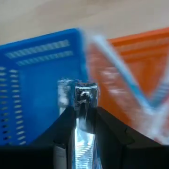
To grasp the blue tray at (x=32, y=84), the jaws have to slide left.
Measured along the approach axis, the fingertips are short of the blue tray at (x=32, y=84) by 106 mm.
